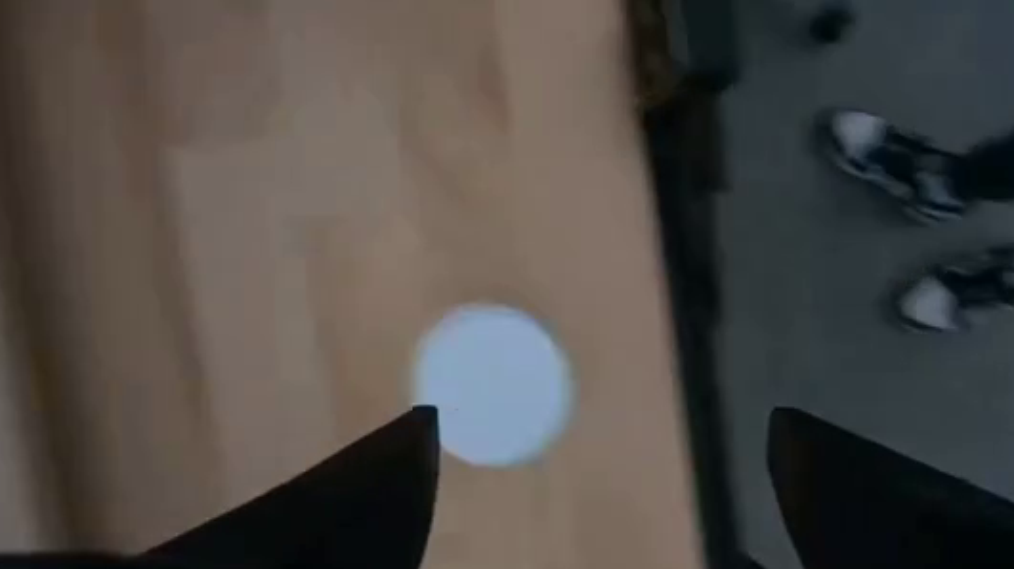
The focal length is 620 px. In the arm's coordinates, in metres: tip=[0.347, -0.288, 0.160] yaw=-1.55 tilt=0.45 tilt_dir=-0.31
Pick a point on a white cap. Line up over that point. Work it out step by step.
White cap: at (493, 382)
Spot straight below the gripper: (554, 416)
Gap right in the image ~ -0.018 m
Gap up in the image ~ 0.010 m
Image right, in the arm's axes = (cos(yaw), sin(yaw)) = (cos(-1.55), sin(-1.55)) = (0.021, -1.000)
Image up, in the arm's axes = (-sin(yaw), cos(yaw)) = (1.000, 0.021)
Move = gap right * image right + gap up * image up = -0.018 * (0.021, -1.000) + 0.010 * (1.000, 0.021) = (0.010, 0.018) m
Target = tip + move = (0.347, -0.288) + (0.010, 0.018) = (0.357, -0.270) m
Distance to move = sqrt(0.010**2 + 0.018**2) = 0.021 m
Lined up to begin with (within 0.02 m)? 0.021 >= 0.02, so no
